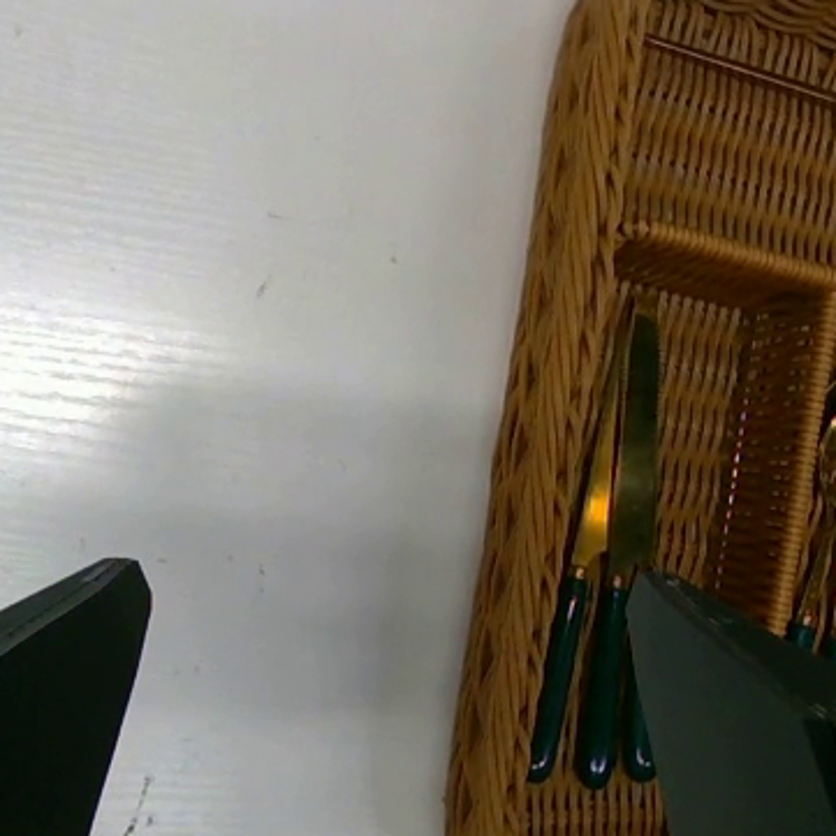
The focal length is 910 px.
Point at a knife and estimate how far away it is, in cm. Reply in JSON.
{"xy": [589, 543], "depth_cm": 35.3}
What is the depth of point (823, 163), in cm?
37.9
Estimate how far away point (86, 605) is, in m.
0.127
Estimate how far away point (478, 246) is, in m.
0.347
